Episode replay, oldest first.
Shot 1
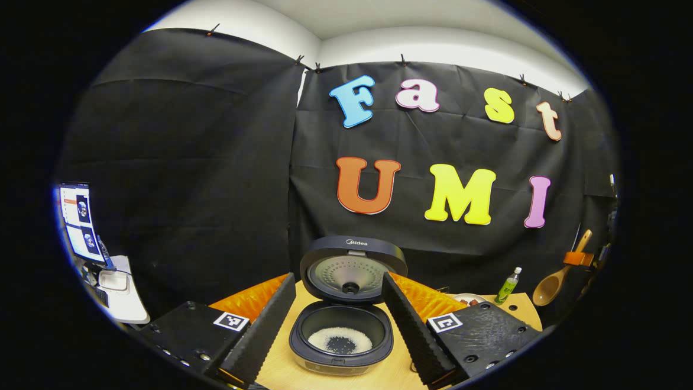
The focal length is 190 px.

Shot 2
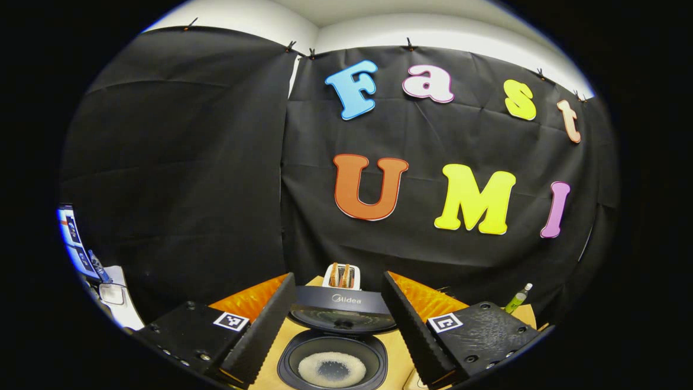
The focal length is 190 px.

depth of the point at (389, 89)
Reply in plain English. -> Roughly 68.8 cm from the viewpoint.
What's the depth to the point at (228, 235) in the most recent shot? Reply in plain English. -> Depth: 68.8 cm.
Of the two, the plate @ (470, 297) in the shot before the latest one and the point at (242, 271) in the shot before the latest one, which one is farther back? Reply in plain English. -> It's the point at (242, 271) in the shot before the latest one.
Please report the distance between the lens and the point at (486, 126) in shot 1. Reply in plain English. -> About 67.6 cm from the camera.
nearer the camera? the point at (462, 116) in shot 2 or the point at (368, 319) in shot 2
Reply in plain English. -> It looks like the point at (368, 319) in shot 2 is nearer.
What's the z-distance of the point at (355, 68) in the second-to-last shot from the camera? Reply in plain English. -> It's 88.4 cm away.
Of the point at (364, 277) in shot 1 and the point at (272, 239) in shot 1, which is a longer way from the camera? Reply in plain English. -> My answer is the point at (272, 239) in shot 1.
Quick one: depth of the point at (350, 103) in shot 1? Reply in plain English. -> I'd say 90.0 cm.
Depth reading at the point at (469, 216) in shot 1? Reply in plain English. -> About 73.5 cm from the camera.
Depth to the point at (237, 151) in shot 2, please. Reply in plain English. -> I'd say 67.3 cm.
